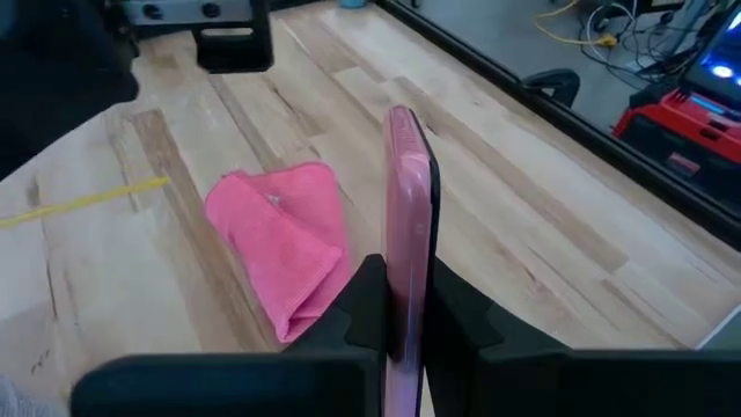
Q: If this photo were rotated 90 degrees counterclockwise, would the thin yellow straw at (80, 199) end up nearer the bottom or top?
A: bottom
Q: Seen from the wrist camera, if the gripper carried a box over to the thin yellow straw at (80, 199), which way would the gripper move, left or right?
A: left
